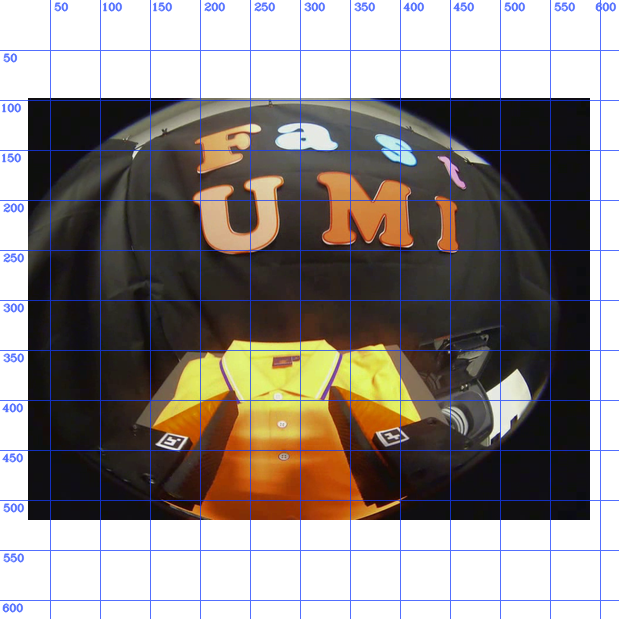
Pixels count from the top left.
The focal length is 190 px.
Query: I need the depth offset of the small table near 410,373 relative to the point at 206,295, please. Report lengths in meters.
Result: -0.436
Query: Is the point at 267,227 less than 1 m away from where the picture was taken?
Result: Yep.
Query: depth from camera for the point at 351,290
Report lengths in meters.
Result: 0.719
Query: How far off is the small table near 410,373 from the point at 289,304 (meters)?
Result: 0.546
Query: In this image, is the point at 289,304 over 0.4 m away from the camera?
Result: Yep.
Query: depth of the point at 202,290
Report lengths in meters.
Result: 0.683
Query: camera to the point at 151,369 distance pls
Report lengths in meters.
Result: 0.637
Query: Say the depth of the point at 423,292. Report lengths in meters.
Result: 0.756
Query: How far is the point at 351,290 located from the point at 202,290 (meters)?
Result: 0.599
